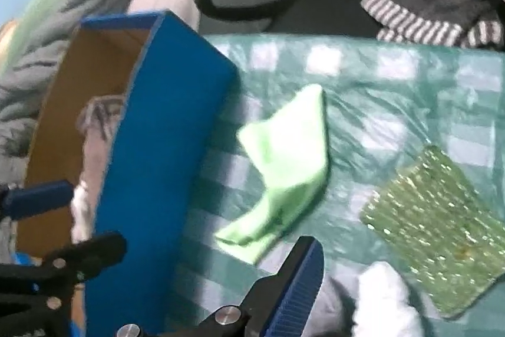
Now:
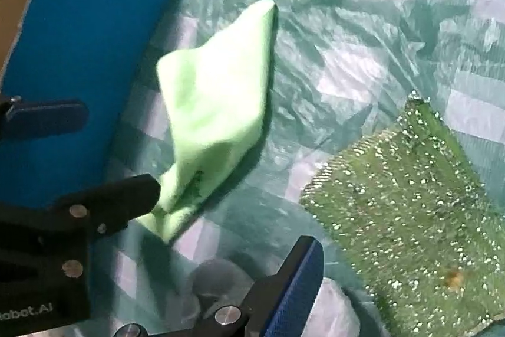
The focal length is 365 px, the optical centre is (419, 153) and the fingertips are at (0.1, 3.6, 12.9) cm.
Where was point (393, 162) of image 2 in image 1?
[419, 185]
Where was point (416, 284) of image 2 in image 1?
[442, 259]
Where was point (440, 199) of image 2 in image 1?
[451, 203]
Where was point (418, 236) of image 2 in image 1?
[440, 228]
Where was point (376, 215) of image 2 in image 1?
[412, 219]
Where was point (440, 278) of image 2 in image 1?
[457, 254]
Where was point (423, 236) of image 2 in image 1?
[443, 227]
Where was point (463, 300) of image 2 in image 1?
[473, 266]
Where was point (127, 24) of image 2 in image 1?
[201, 103]
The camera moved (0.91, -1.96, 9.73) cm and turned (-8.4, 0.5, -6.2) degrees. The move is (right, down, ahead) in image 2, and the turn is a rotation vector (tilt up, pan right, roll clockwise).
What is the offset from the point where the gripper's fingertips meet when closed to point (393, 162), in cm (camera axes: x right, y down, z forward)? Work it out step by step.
Match in image 1: (419, 185)
Lens distortion: small
Without the rotation = (419, 185) rotated by (8.4, -0.5, 6.2) degrees = (415, 131)
Disparity in y = 131 - 162 = -31 px
Pixels from centre = 131 - 153 = -22 px
Depth = (focal length · move down - pixels from centre · move ahead) / disparity = (365 · (-1.96) - (-22) · 9.73) / (-31) = (-715.4 - (-214.06)) / (-31) = -501.34 / (-31) = 16.2 cm
Right of the camera = (x - centre x) · depth / focal length = (393 - 419) · 16.2 / 365 = -1.2 cm
Down from the camera = (y - centre y) · depth / focal length = (162 - 153) · 16.2 / 365 = 0.4 cm
Offset = (right, down, depth) - fingertips = (-1.2, 0.4, 16.2) - (0.1, 3.6, 12.9) = (-1.3, -3.2, 3.3) cm
Between the fingers? no
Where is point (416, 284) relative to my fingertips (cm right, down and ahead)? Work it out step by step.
Match in image 1: (442, 259)
Lens distortion: small
Without the rotation = (442, 259) rotated by (8.4, -0.5, 6.2) degrees = (430, 205)
Disparity in y = 205 - 284 = -79 px
Pixels from centre = 205 - 153 = 52 px
Depth = (focal length · move down - pixels from centre · move ahead) / disparity = (365 · (-1.96) - 52 · 9.73) / (-79) = (-715.4 - 505.96) / (-79) = -1221.36 / (-79) = 15.5 cm
Right of the camera ≈ -0.1 cm
Down from the camera ≈ 5.8 cm
Offset = (right, down, depth) - fingertips = (-0.1, 5.8, 15.5) - (0.1, 3.6, 12.9) = (-0.2, 2.2, 2.6) cm
Between the fingers? no
